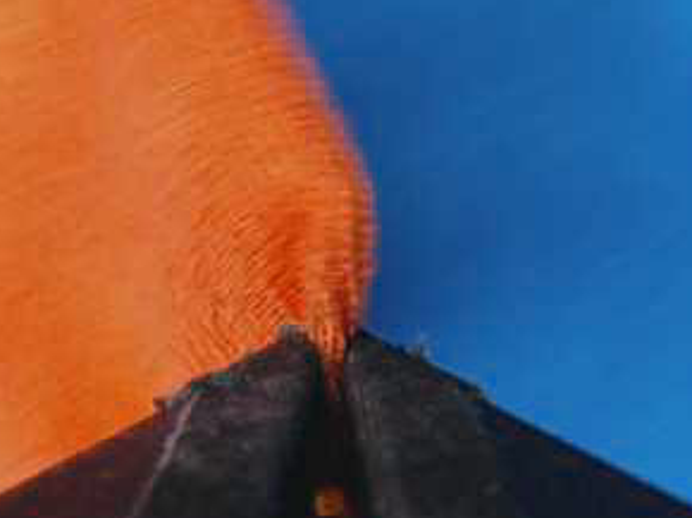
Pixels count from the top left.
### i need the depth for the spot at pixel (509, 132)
27.4 cm

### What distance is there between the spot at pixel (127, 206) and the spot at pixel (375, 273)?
4.7 cm

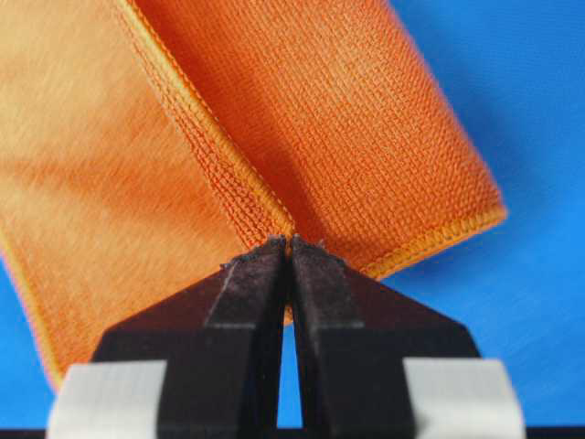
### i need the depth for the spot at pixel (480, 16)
20.9 cm

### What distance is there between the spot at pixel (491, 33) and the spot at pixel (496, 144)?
3.9 cm

